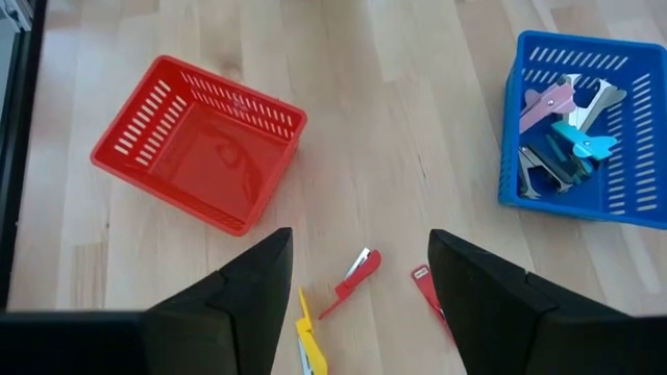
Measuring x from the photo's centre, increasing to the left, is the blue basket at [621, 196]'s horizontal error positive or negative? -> Negative.
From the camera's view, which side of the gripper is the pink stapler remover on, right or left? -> Right.
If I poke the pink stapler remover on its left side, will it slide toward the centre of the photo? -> No.
